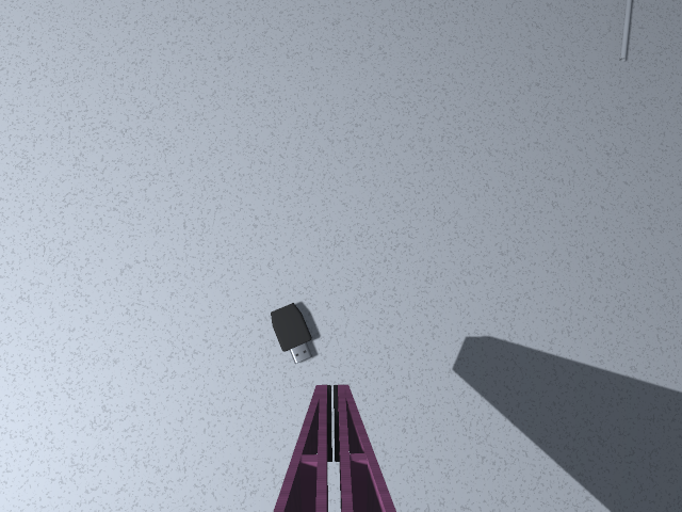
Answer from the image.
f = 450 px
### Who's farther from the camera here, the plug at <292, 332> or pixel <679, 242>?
pixel <679, 242>

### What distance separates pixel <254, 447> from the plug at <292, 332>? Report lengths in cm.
5.1 cm

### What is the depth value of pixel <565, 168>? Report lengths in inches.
9.4 in

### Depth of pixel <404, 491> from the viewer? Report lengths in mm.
195 mm

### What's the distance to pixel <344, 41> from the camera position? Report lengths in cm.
24.6 cm

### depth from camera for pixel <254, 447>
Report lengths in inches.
7.7 in

